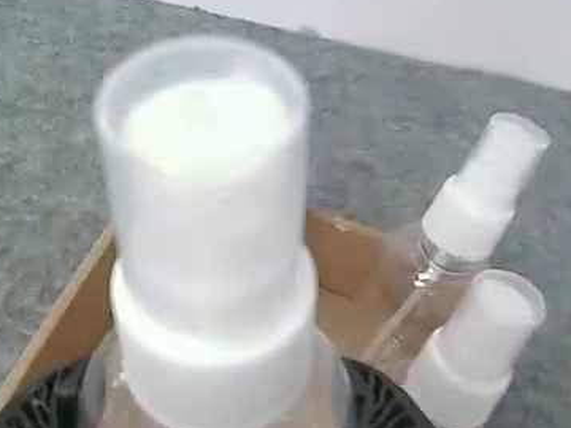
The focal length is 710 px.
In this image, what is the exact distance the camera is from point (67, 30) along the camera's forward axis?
50.2 centimetres

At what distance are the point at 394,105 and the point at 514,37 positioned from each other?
0.328 ft

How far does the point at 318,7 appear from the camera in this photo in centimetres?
52.6

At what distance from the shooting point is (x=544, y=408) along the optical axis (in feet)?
1.18

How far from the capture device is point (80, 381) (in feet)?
0.38

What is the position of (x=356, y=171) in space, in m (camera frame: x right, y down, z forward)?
(0.045, -0.027, 0.458)

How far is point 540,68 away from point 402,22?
0.340ft

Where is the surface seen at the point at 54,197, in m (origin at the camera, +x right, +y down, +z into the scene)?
(-0.135, -0.010, 0.412)

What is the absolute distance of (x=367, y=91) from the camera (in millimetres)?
503

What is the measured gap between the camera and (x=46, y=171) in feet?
1.39

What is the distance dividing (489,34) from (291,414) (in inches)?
18.44

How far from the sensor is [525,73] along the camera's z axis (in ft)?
1.75

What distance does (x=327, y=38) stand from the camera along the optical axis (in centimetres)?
53.7

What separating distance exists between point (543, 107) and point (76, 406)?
1.476 feet

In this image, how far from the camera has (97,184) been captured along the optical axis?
423mm

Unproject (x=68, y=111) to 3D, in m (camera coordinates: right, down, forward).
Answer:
(-0.139, -0.066, 0.454)
